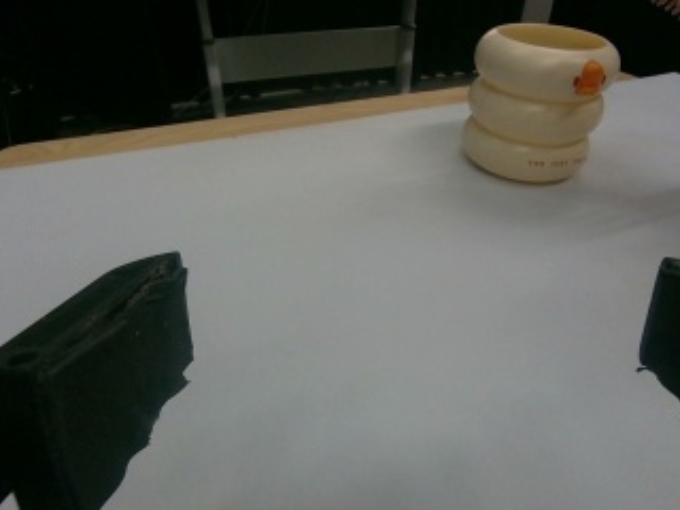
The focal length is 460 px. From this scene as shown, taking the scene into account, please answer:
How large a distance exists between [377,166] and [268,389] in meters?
0.222

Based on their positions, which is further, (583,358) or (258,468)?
(583,358)

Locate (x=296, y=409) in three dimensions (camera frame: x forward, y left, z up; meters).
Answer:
(0.199, 0.018, -0.066)

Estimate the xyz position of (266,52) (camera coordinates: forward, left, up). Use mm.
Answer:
(1657, 258, 721)

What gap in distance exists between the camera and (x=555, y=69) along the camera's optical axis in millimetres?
297

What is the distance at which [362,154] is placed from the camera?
391mm

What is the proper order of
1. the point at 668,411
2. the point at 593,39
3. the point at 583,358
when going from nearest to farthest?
the point at 668,411 < the point at 583,358 < the point at 593,39

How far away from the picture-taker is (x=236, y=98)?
2.093 m

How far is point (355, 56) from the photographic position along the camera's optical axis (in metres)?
1.771

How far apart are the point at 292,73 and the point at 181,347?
1.795 m

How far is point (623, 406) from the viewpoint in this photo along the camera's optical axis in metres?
0.196

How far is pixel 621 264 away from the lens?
0.903ft

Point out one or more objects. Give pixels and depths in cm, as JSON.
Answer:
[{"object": "holder", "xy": [540, 100], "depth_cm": 31.5}]

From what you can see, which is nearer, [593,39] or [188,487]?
[188,487]

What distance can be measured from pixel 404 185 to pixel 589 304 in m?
0.158

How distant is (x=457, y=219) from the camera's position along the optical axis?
31.4cm

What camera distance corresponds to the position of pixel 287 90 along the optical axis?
2154 mm

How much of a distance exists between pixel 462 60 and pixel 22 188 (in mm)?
2391
